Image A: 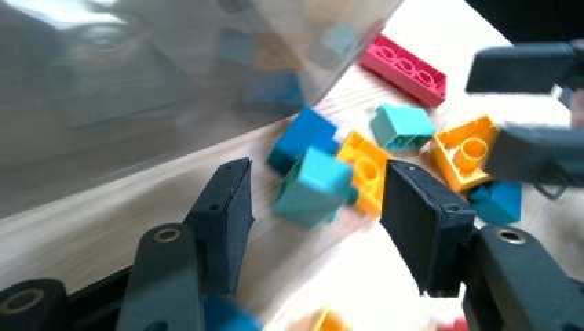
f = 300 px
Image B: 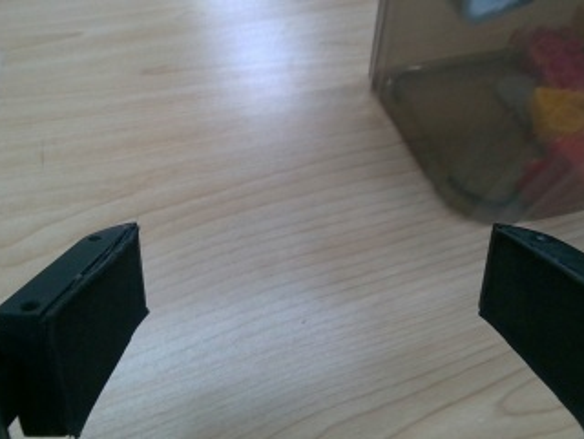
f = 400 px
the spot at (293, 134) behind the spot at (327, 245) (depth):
3.7cm
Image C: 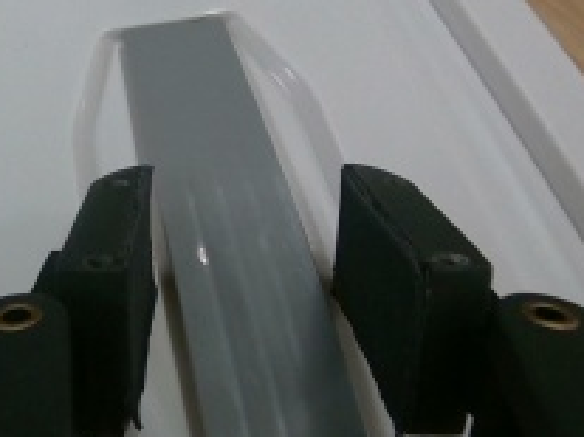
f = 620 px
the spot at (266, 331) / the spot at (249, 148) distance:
4.3cm
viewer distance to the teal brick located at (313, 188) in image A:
10.4cm
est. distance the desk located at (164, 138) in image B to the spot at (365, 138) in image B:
10.7cm
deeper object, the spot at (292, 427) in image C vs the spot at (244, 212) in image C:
the spot at (244, 212) in image C
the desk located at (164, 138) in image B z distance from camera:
20.6cm
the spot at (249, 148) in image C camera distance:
12.6cm
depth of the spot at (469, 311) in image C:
7.5cm
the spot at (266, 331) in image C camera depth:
9.8cm
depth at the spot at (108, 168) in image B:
19.3cm
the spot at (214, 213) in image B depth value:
18.2cm
